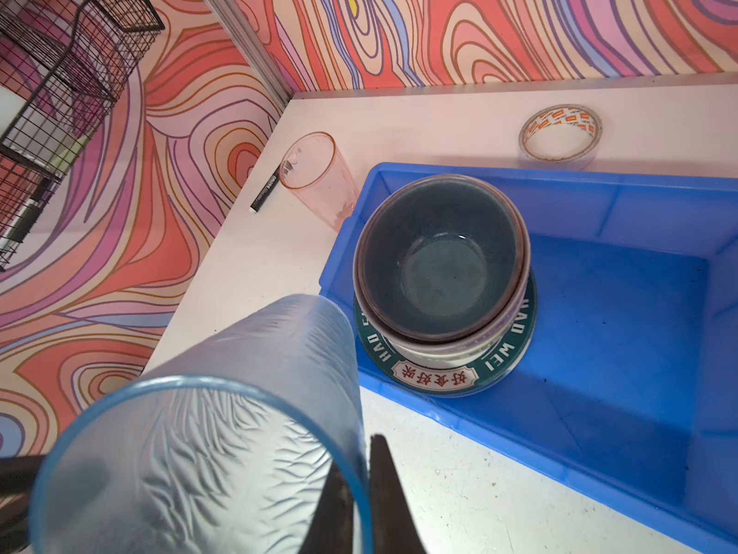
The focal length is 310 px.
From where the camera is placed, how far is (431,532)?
1.033 feet

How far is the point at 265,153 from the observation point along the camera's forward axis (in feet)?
2.206

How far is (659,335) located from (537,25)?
1.310ft

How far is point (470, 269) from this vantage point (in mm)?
307

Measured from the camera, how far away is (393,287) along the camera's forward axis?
314 mm

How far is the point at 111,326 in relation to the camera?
1.900 ft

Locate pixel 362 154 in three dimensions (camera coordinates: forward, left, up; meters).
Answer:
(0.554, 0.013, 0.204)

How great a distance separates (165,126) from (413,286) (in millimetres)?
568

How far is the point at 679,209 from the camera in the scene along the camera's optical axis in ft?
0.889

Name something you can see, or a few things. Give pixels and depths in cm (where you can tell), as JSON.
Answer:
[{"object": "pink tumbler", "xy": [321, 177]}, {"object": "bin", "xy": [656, 187], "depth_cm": 26.2}, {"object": "dark blue bowl", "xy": [441, 254], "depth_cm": 32.3}, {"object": "tape roll", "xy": [561, 132], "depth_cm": 41.9}]

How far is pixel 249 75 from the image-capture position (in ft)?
2.244

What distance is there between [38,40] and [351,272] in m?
0.513

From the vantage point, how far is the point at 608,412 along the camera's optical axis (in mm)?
293

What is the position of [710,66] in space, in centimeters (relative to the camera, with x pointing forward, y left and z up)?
(38.9, -41.8, 24.1)

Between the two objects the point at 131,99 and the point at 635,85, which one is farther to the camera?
the point at 131,99

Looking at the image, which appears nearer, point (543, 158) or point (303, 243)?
point (543, 158)

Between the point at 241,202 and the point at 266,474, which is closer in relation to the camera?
the point at 266,474

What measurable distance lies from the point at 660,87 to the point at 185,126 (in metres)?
0.756
